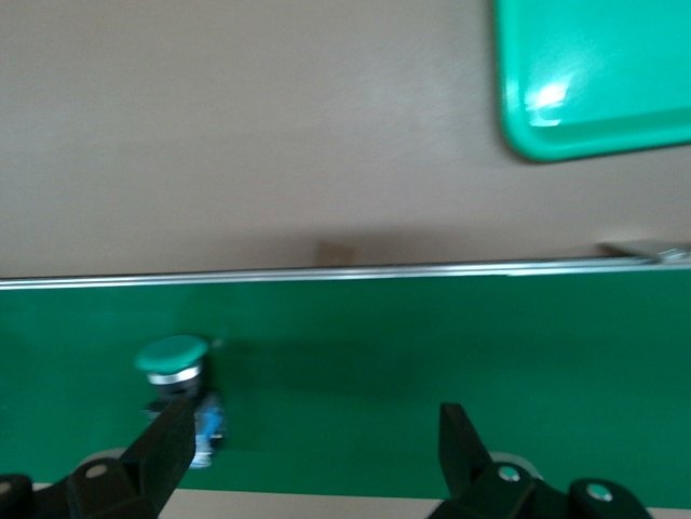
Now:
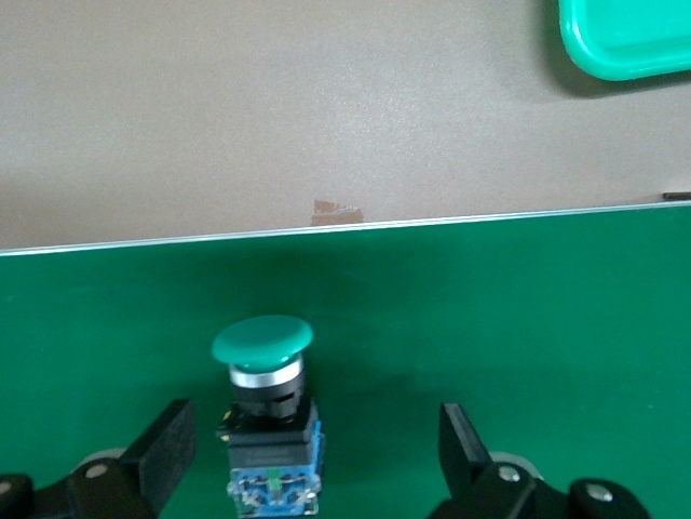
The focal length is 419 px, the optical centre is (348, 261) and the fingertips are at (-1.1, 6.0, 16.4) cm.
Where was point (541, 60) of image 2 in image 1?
[497, 136]
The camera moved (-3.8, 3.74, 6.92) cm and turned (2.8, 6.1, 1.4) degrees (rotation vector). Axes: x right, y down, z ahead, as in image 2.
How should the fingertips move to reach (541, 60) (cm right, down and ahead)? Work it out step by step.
Match in image 1: (497, 136)
Lens distortion: small
Corrected for the turn = (497, 136) rotated by (-2.8, -6.1, -1.4) degrees = (444, 159)
Disparity in y = 159 − 60 = 99 px
Pixels from centre = 159 − 261 = -102 px
Depth = (focal length × move down − pixels from centre × move ahead) ÷ disparity = (419 × 3.74 − (-102) × 6.92) ÷ 99 = (1567.06 − (-705.84)) ÷ 99 = 2272.9 ÷ 99 = 23.0 cm
Right of the camera ≈ 10.7 cm
Down from the camera ≈ -11.2 cm
Offset = (right, down, depth) − fingertips = (10.7, -11.2, 23.0) − (-1.1, 6.0, 16.4) = (11.8, -17.2, 6.6) cm
Would closing now pinch that exact spot? no
